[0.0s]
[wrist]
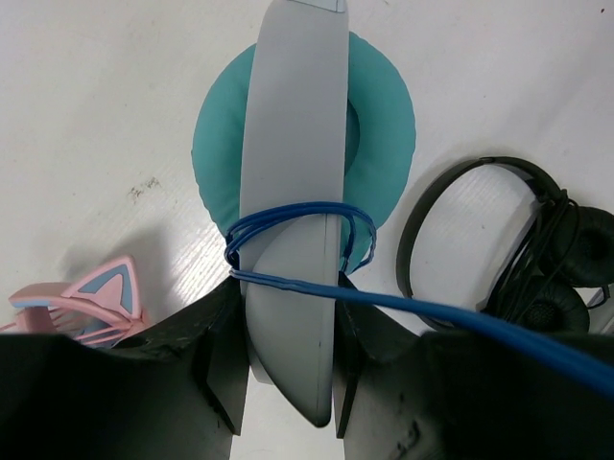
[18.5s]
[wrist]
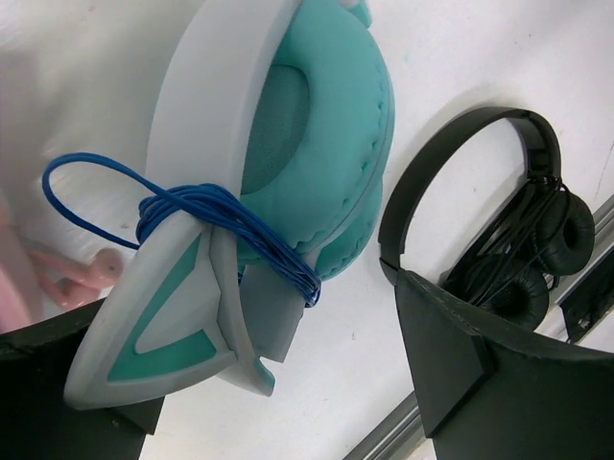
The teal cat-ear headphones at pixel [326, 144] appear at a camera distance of 11.0cm.
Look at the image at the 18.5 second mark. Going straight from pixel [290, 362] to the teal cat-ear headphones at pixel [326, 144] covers 19.7cm.
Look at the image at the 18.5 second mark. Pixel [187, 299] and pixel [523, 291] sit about 28.2cm from each other.
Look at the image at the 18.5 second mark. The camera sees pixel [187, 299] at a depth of 9.0cm.
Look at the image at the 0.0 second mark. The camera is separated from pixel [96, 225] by 29.3cm.
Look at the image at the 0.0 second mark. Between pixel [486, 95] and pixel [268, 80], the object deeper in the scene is pixel [486, 95].
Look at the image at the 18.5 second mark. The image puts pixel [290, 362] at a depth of 26.6cm.
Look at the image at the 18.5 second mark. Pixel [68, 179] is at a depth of 16.9cm.
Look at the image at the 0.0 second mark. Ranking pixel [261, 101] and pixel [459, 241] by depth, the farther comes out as pixel [459, 241].
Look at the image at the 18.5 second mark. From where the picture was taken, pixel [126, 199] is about 18.2cm away.
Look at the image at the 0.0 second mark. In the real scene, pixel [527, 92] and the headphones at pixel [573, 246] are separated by 13.7cm, point to point.
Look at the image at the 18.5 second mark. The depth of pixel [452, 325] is 9.1cm.
